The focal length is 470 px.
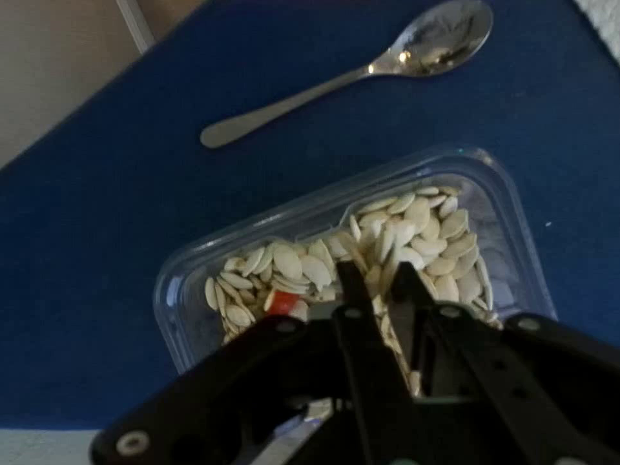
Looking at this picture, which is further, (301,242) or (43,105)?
(43,105)

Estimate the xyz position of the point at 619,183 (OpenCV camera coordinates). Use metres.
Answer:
(0.168, -0.027, 0.265)

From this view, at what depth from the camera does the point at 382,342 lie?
109mm

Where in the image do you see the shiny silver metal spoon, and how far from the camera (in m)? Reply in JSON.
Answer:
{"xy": [349, 76], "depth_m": 0.275}

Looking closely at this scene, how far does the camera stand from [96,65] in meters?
0.878

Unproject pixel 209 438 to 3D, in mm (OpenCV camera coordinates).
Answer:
(-18, 37, 85)

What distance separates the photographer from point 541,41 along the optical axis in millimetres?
261

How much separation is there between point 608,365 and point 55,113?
0.793 m

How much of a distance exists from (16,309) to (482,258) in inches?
12.52

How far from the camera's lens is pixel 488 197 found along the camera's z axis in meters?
0.217

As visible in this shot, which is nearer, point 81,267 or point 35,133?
point 81,267

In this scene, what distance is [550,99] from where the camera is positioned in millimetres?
264

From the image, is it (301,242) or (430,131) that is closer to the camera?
(301,242)

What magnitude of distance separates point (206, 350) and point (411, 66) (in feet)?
0.652

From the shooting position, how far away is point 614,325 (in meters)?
0.277

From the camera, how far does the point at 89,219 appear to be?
0.315 m

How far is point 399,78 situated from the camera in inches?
10.73

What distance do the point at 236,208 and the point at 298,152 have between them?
0.053 metres
